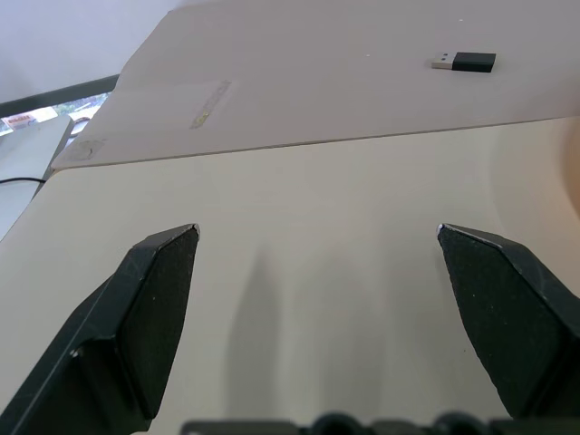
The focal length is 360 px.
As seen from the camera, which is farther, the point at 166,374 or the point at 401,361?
the point at 401,361

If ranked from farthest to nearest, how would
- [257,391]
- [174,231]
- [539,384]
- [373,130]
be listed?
[373,130]
[257,391]
[174,231]
[539,384]

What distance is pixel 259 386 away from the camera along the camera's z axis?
119 mm

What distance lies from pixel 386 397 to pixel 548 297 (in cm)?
5.9

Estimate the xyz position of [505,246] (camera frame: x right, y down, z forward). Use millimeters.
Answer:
(47, 6, 76)

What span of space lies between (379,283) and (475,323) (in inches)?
1.84

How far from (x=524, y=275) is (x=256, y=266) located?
0.101 m

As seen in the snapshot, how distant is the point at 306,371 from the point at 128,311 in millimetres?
75

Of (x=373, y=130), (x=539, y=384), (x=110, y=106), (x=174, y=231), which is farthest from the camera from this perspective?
(x=110, y=106)

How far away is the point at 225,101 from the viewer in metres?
0.264

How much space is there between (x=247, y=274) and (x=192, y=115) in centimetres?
15.5

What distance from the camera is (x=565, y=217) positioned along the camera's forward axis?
0.135 metres

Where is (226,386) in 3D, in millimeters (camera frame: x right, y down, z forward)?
(-21, 57, 120)

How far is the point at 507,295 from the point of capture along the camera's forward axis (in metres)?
0.072

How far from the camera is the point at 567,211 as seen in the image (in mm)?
136

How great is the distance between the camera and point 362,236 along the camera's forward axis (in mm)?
146

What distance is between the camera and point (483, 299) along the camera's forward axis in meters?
0.081

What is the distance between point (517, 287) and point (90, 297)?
0.081m

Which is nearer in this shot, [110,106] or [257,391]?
[257,391]

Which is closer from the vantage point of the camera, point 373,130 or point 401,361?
point 401,361

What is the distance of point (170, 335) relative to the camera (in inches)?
3.09

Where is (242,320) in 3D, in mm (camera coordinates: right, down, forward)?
(-18, 39, 136)

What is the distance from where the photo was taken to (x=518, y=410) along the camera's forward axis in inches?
2.70
